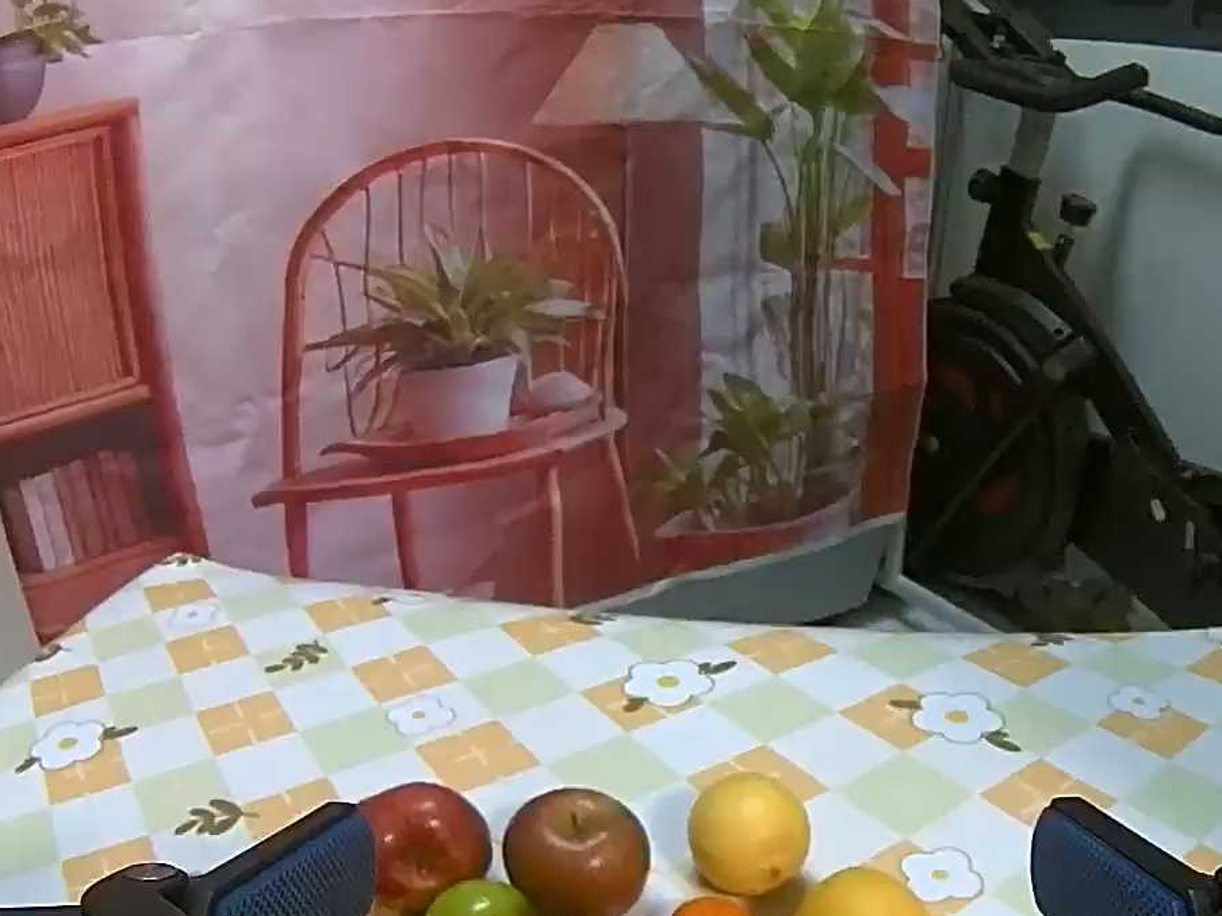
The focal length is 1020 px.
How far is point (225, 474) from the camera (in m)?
0.976
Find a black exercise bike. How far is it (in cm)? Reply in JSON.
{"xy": [1046, 452], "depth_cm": 143.5}
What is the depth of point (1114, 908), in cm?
10.1
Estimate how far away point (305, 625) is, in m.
0.700
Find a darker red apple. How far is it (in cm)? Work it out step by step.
Location: (573, 850)
Edges: (504, 856), (650, 856)
Apparent size = 650 − 504 = 146 px
Real size ≈ 6.5 cm
Depth = focal length × real size / apparent size = 1020 × 6.5 / 146 = 45.4 cm
